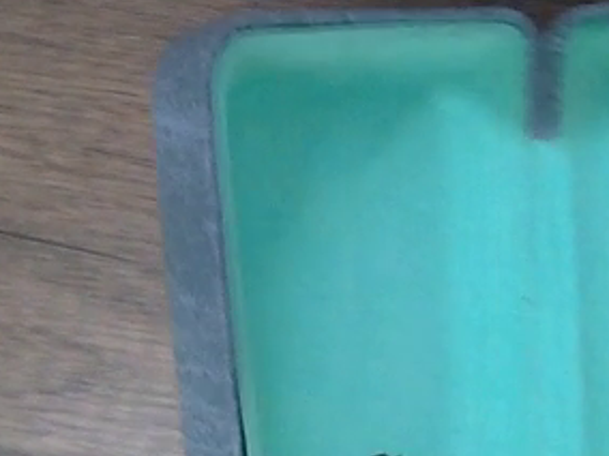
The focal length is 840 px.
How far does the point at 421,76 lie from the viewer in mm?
146

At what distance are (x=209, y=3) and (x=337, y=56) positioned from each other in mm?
28

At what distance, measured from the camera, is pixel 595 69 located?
14.3 centimetres

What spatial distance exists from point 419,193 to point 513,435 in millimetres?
50

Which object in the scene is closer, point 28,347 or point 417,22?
point 417,22

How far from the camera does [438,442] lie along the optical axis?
159 mm

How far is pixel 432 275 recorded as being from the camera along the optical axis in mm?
154

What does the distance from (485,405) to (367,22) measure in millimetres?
74

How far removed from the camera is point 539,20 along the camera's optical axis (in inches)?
5.79

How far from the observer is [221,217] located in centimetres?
15.8

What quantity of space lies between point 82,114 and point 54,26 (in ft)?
0.058

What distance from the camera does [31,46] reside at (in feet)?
0.533

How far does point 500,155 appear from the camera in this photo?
0.148 metres

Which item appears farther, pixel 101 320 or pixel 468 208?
pixel 101 320

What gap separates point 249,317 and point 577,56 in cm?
7.6

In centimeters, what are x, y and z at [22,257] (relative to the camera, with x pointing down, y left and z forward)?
(0.6, 5.7, 17.2)

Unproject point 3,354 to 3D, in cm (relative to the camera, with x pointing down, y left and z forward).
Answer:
(2.6, 6.3, 17.7)

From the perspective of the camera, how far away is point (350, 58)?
0.146 meters

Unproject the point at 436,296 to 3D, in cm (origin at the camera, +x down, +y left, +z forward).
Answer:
(1.3, -2.4, 15.4)

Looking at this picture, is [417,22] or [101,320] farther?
[101,320]
